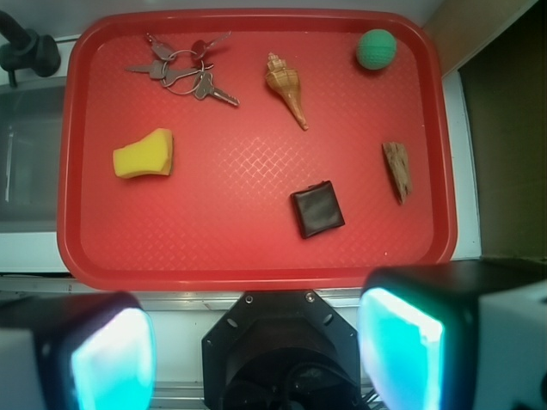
| the yellow sponge at (145, 155) depth estimate (inches) | 10.2 |
| the tray at (256, 278) camera range (inches) | 10.8 |
| the surface at (168, 380) range from camera (inches) | 10.7 |
| Euclidean distance the surface at (51, 116) to the yellow sponge at (145, 155) (inches) | 5.6 |
| the surface at (66, 266) distance from lens (inches) | 10.3 |
| the surface at (150, 234) camera distance (inches) | 11.1 |
